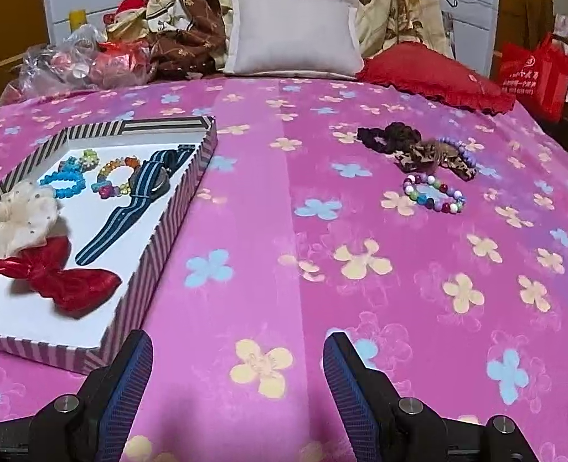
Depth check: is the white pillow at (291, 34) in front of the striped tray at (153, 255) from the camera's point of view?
no
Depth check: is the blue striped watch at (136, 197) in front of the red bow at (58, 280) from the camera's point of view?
no
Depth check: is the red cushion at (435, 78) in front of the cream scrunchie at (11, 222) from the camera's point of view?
no
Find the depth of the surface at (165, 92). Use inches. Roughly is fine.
I'd estimate 25 in.
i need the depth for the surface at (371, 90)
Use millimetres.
The camera is 700 mm from the surface at (371, 90).
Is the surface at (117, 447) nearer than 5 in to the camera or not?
yes
